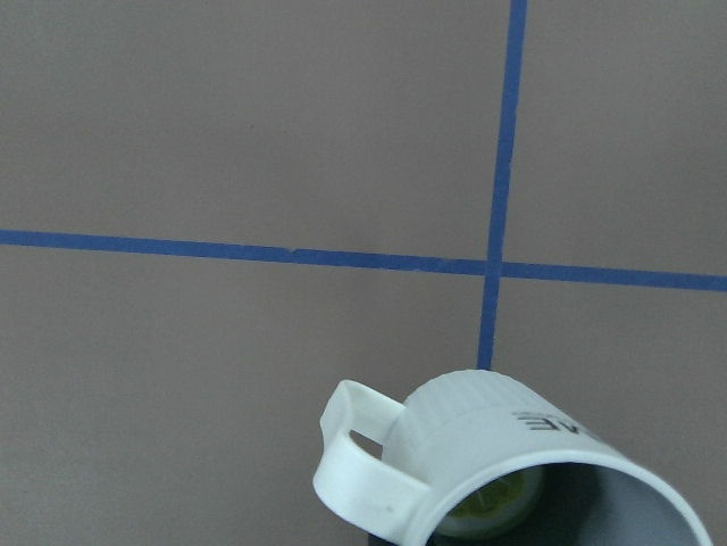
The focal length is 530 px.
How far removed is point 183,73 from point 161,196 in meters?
0.081

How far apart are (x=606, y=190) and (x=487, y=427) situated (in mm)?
231

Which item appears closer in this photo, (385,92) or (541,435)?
(541,435)

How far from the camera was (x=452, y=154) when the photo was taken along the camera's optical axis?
13.35 inches

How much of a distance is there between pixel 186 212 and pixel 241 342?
95 millimetres

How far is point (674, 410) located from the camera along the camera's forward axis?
1.145 feet

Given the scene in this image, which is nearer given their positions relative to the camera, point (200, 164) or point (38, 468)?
point (200, 164)

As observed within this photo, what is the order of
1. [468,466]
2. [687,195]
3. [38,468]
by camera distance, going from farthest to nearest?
1. [38,468]
2. [687,195]
3. [468,466]

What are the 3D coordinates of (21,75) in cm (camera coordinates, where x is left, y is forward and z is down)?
(22.7, 34.8, -13.2)

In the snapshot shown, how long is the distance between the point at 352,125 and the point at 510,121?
10.1cm

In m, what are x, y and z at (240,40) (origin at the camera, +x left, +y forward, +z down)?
(0.079, 0.338, -0.151)

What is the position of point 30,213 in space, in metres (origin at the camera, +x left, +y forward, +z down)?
(0.226, 0.357, -0.042)

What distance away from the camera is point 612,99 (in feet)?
1.085

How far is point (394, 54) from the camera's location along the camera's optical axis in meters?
0.334

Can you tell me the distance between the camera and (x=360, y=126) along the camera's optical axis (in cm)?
34.0

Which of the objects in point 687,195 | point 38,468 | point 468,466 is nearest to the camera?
point 468,466

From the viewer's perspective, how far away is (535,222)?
341mm

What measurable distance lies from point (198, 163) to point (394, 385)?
7.78 inches

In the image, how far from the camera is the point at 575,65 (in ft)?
1.082

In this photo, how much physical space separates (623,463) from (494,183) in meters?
0.218

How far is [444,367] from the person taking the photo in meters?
0.355

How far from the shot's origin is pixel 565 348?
34.9 centimetres
